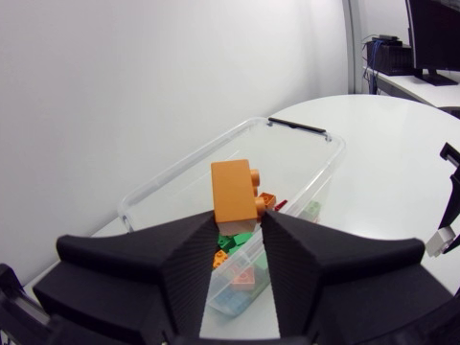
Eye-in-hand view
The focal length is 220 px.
Width of the orange duplo brick @ [240, 207] please.
19 mm.
Guess the length of the orange duplo brick @ [240, 207].
1: 34 mm
2: 99 mm
3: 170 mm
4: 58 mm
1
From the camera's point of view, is the container @ [294, 154] or the orange duplo brick @ [240, 207] farther away?
1: the orange duplo brick
2: the container
2
